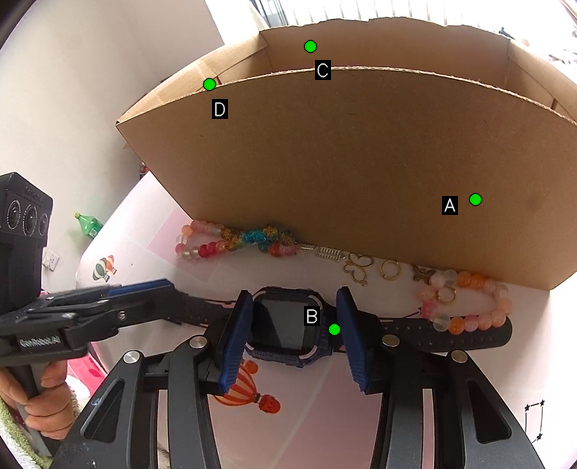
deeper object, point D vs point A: point D
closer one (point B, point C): point B
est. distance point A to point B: 8.5 cm
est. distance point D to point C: 13.4 cm
